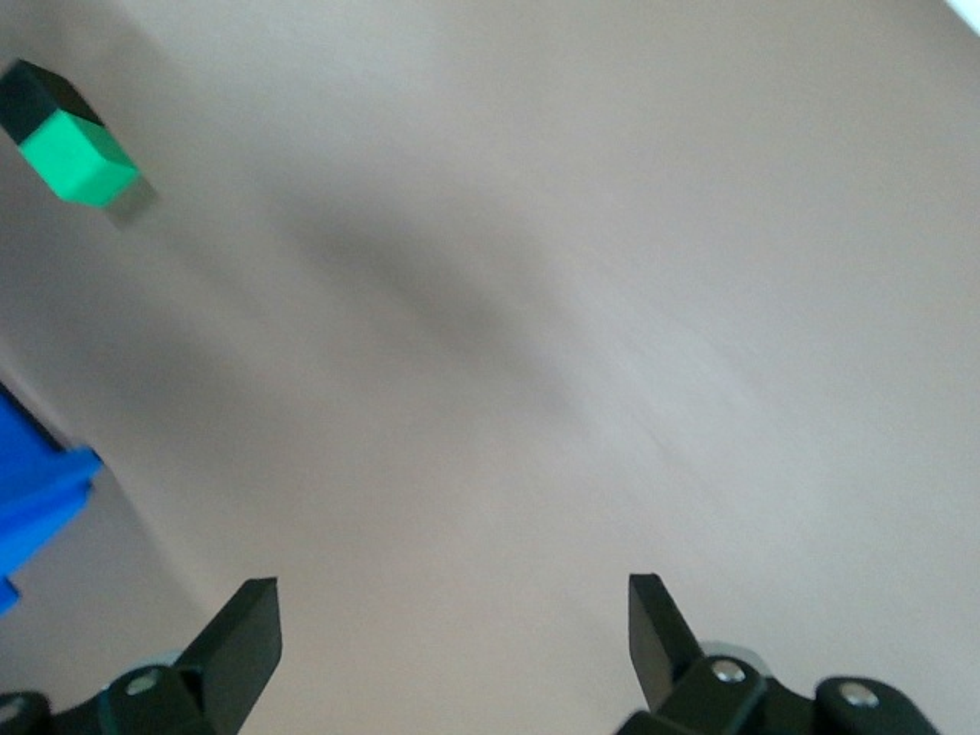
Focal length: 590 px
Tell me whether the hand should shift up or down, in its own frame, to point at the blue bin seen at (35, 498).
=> down
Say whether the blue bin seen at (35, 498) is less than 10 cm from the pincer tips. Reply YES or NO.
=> NO
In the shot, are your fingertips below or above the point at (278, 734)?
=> above
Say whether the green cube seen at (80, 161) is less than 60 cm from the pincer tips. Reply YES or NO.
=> YES
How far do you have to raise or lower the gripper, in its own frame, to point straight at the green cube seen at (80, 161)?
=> up 15.7 cm
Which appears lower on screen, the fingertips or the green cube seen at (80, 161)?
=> the fingertips
